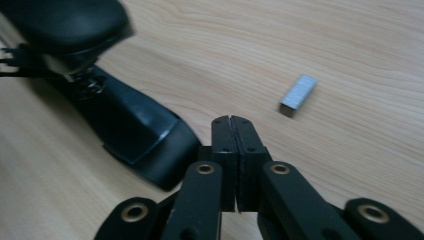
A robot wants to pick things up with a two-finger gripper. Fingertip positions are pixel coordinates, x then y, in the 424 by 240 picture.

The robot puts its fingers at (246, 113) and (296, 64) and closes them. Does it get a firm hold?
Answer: No

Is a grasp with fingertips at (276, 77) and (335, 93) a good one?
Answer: Yes

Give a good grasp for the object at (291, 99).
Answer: [[276, 88], [319, 108]]

